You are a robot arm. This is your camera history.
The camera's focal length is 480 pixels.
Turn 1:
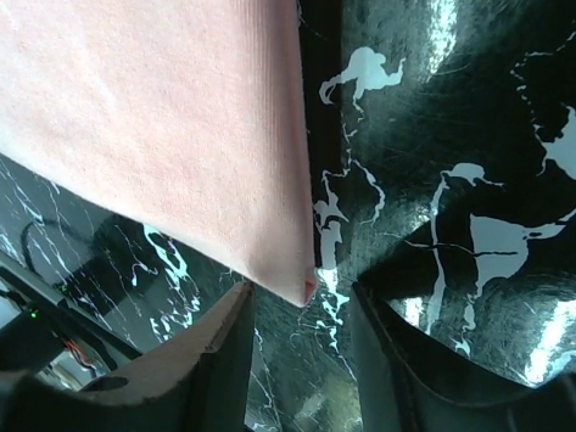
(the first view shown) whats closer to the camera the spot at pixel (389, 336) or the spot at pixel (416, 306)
The spot at pixel (389, 336).
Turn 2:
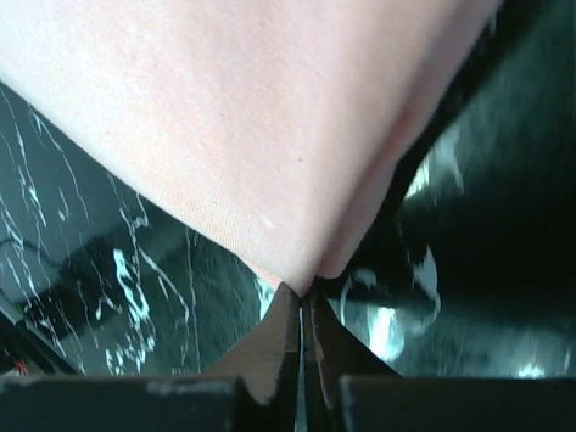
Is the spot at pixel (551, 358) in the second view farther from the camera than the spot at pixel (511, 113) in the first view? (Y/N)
Y.
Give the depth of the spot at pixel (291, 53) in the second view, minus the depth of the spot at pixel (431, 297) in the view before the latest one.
-22 mm.
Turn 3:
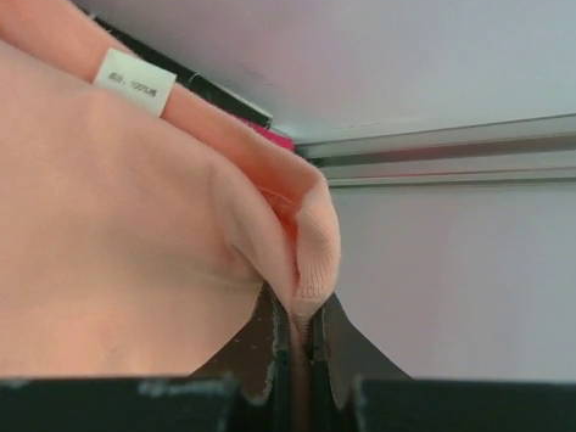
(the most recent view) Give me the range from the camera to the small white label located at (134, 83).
155 mm.
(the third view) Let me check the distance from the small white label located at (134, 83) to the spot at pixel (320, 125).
188 mm.
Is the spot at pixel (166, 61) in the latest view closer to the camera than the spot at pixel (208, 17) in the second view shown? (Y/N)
N.
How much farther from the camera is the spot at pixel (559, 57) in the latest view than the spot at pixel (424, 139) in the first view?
92 mm.
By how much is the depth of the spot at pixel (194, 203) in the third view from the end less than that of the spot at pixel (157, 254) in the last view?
24 mm.
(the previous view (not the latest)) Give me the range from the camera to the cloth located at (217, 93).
126 mm.
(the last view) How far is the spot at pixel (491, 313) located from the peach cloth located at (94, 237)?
204 mm.
